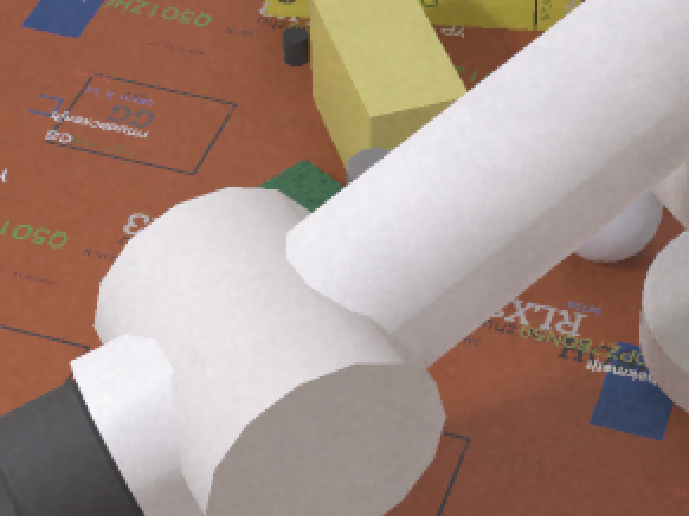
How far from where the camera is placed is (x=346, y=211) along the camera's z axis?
34.35 inches

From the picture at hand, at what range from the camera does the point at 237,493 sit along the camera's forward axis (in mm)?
842

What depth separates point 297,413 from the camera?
0.828 meters

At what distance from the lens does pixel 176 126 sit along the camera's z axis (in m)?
1.240

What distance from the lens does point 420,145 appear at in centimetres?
88.0

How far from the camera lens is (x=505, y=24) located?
4.255 ft
